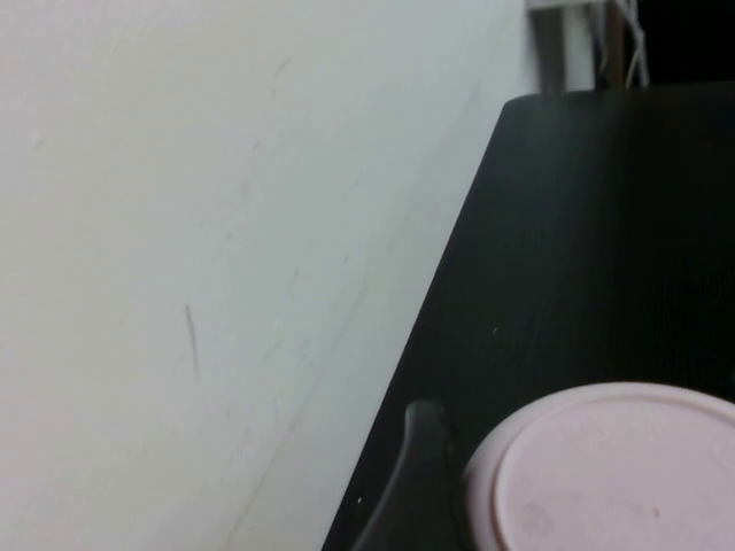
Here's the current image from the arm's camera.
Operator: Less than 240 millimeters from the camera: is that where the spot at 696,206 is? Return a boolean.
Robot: False
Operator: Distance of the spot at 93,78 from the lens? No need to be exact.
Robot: 213 millimeters.
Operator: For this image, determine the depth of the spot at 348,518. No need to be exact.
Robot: 392 millimeters.
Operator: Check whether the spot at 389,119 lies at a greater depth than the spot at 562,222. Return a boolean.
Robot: False
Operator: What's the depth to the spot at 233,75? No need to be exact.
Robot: 280 millimeters.
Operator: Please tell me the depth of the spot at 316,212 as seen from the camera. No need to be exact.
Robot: 352 millimeters.
